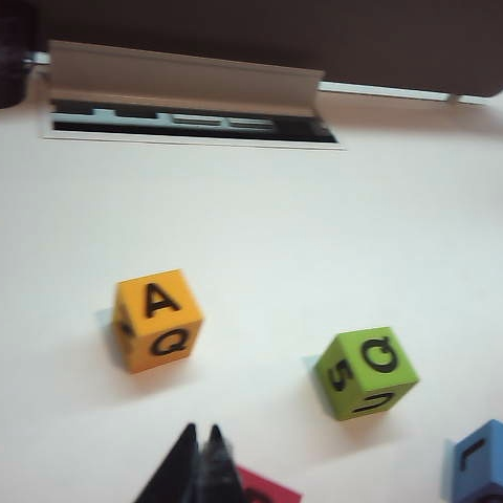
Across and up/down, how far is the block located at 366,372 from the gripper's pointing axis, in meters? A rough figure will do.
right by 0.10; down by 0.17

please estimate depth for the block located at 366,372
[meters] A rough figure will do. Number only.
0.35

